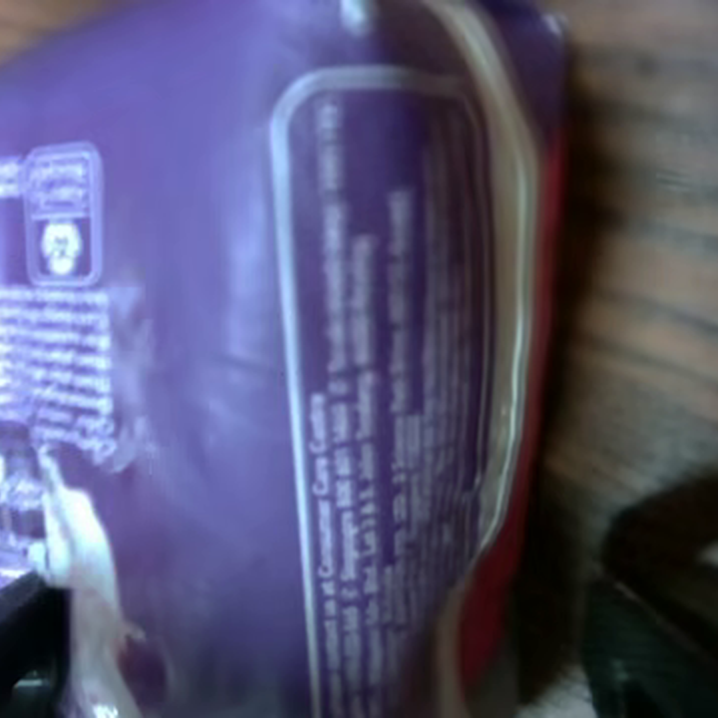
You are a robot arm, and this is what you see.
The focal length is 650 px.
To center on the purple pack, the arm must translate left.
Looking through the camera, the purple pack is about 2.2 inches away.
